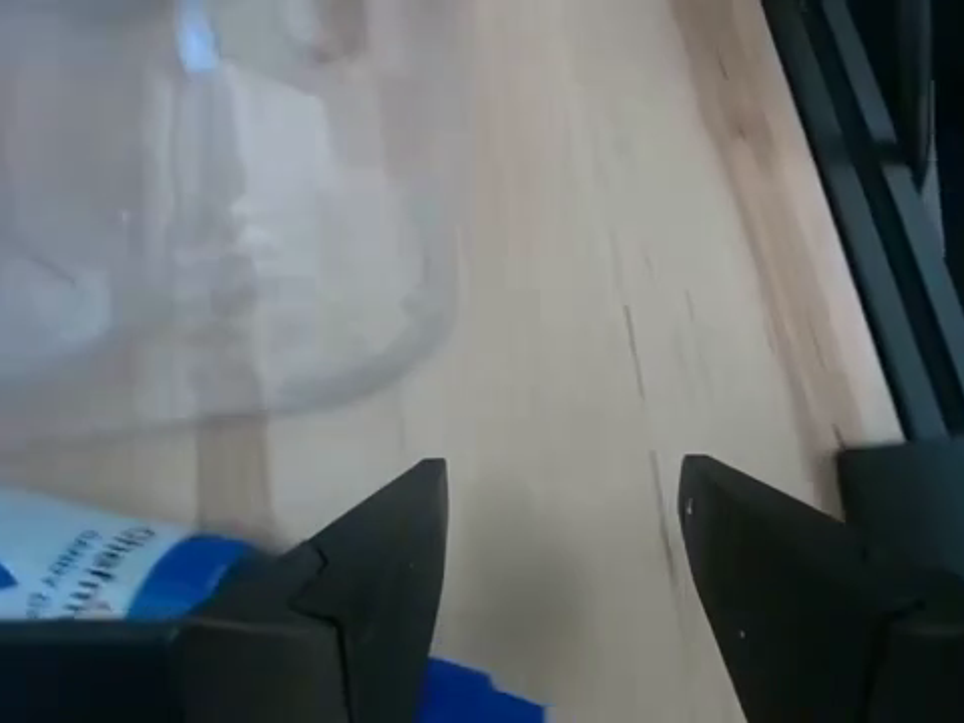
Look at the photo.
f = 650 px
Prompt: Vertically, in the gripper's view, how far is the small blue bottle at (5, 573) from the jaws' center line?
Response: Down by 0.3 cm

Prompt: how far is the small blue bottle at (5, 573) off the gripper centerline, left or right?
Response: Left by 8.2 cm

